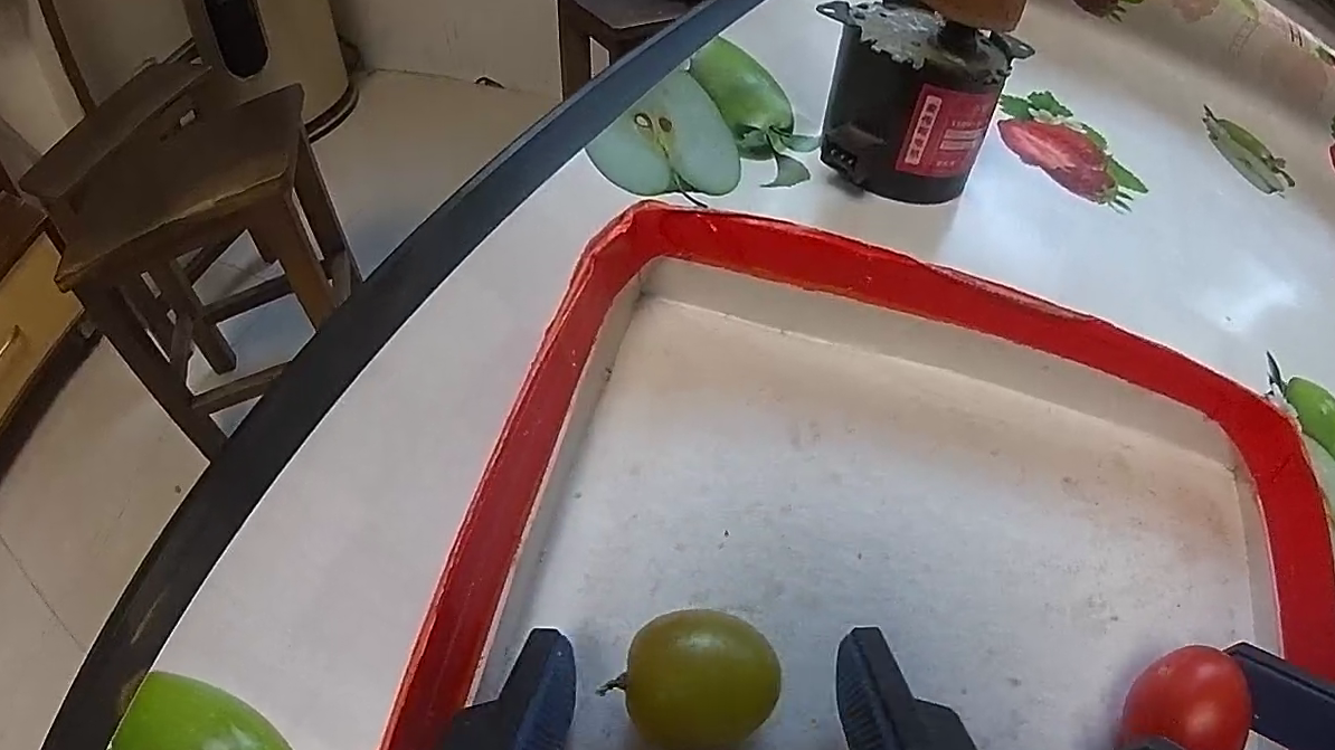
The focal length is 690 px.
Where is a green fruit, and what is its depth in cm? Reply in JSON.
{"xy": [703, 681], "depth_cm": 11.0}
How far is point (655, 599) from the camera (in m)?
0.140
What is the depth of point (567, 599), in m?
0.138
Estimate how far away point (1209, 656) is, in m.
0.114
